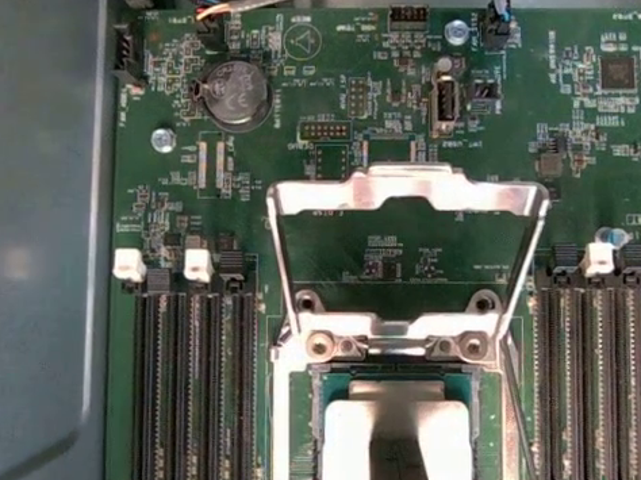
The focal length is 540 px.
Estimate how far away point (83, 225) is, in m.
0.160
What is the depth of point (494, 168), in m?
0.170
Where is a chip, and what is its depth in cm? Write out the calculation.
Pixel: (617, 69)
Edge pixels: (601, 73), (634, 73)
Apparent size = 634 - 601 = 33 px
Actual size ≈ 1.1 cm
Depth = focal length × actual size / apparent size = 540 × 1.1 / 33 = 18.0 cm
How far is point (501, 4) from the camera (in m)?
0.143
